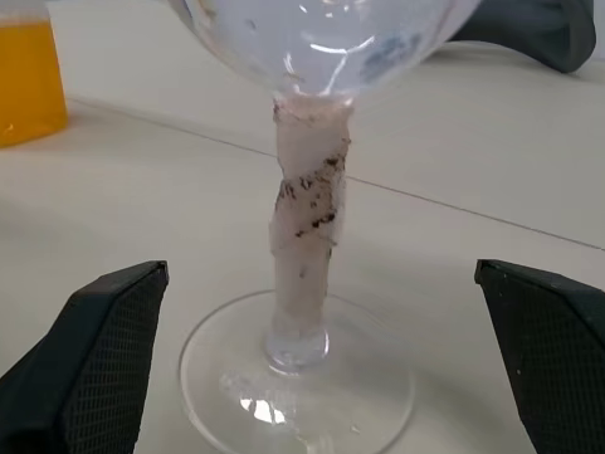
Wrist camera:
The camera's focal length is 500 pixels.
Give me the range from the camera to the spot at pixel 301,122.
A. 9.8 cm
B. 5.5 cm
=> A
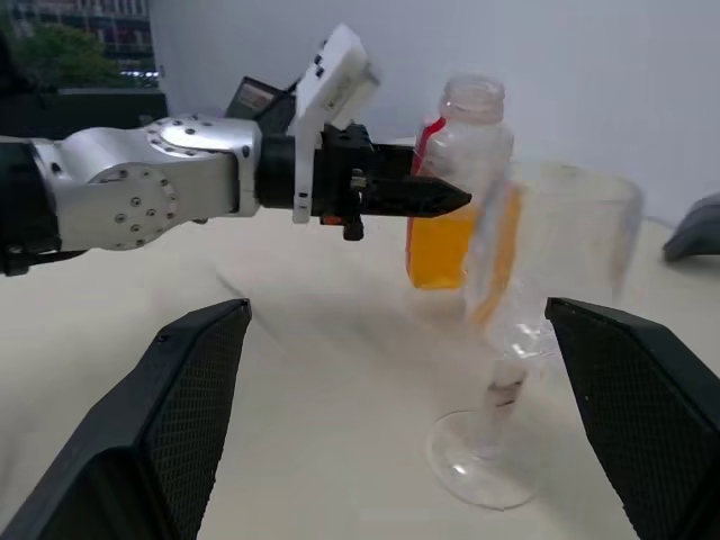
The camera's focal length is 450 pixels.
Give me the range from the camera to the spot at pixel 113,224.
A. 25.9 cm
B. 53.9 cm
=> A
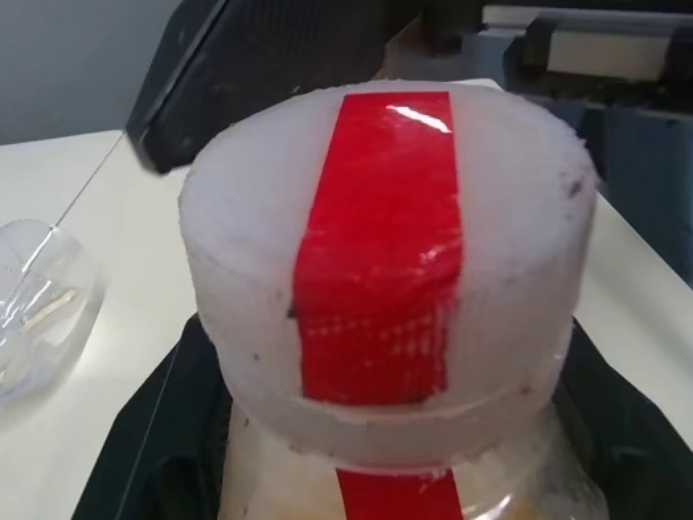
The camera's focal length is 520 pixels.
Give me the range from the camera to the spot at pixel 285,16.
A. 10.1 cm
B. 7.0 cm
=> B
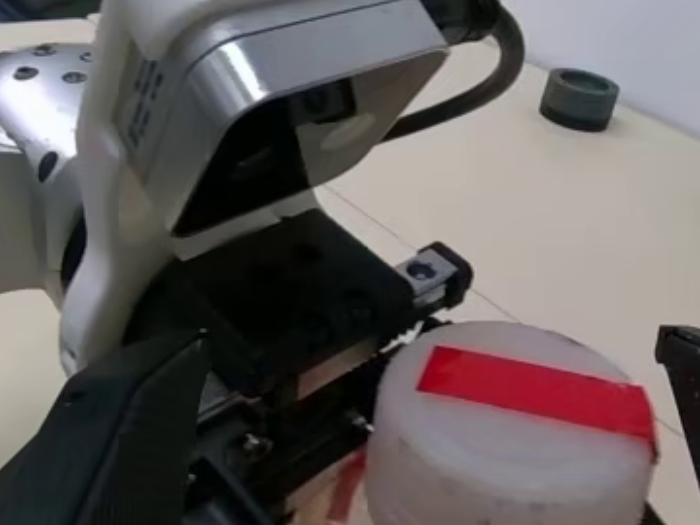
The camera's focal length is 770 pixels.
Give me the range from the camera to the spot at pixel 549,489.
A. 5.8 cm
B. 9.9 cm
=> B
